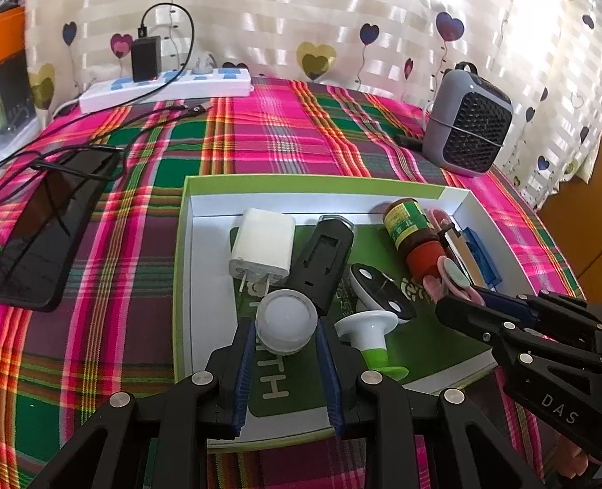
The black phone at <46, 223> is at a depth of 5.4 in.
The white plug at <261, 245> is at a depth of 5.8 in.
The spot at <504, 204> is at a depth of 12.1 in.
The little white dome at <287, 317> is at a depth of 4.6 in.
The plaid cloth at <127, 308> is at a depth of 5.0 in.
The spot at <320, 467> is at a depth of 3.8 in.
